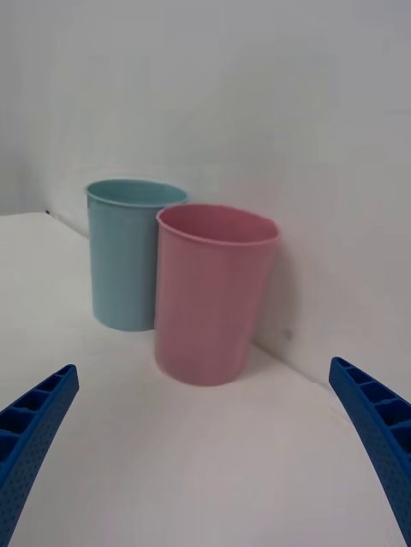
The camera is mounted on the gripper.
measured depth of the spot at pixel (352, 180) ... 0.406m
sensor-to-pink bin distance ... 0.416m
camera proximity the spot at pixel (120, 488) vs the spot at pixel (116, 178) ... the spot at pixel (120, 488)
